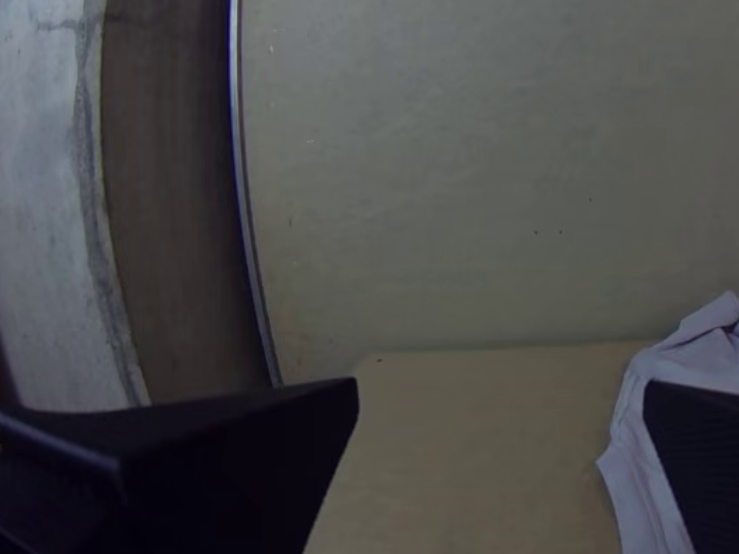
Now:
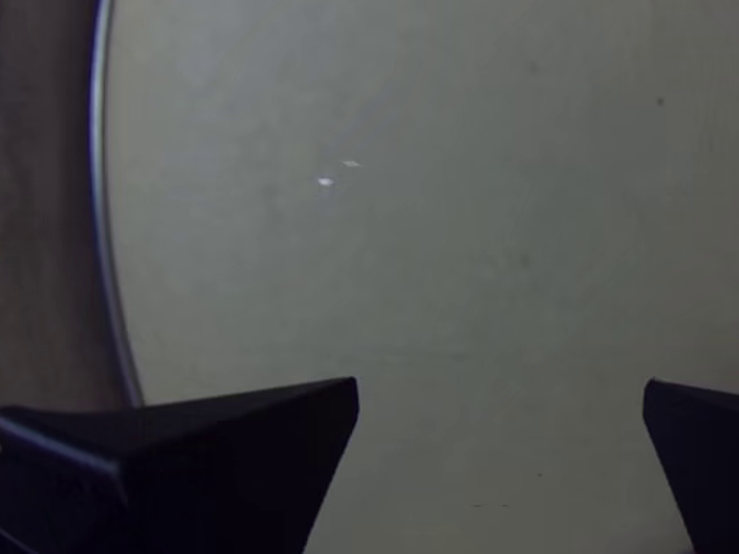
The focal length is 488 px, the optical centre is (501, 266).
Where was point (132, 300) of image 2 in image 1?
[248, 58]
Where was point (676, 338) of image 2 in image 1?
[690, 65]
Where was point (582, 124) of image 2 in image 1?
out of view
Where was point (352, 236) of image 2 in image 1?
out of view
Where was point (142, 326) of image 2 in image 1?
[253, 77]
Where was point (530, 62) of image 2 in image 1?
out of view
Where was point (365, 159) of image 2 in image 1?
out of view
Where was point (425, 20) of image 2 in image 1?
out of view
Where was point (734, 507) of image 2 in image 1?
on the gripper
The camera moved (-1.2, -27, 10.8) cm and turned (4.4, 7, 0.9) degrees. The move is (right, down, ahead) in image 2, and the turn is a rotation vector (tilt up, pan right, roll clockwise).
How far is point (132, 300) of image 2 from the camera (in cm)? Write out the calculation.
In image 1: (248, 58)
Lens distortion: too large to triangulate
Depth ≈ 40.9 cm
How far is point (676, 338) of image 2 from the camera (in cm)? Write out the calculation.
In image 1: (690, 65)
Lens distortion: too large to triangulate
Depth ≈ 44.2 cm
